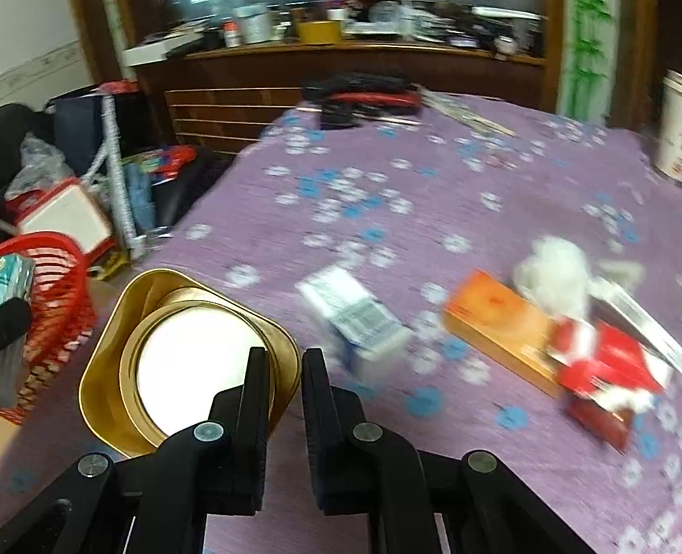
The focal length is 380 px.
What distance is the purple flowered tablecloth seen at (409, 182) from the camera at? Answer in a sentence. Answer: Judging by eye, the purple flowered tablecloth seen at (409, 182) is 416 millimeters from the camera.
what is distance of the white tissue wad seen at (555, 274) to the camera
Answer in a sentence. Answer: Along the camera's viewing axis, the white tissue wad seen at (555, 274) is 237 millimeters out.
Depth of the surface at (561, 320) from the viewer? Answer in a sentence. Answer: The z-distance from the camera to the surface at (561, 320) is 239 millimeters.
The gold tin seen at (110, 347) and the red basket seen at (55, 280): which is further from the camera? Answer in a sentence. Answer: Of the pair the gold tin seen at (110, 347) and the red basket seen at (55, 280), the one farther out is the red basket.
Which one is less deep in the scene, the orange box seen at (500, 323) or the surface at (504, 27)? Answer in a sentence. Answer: In the comparison between the orange box seen at (500, 323) and the surface at (504, 27), the closer to the camera is the orange box seen at (500, 323).
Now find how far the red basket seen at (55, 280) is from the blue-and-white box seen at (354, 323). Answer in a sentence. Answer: The blue-and-white box seen at (354, 323) and the red basket seen at (55, 280) are 324 millimeters apart.
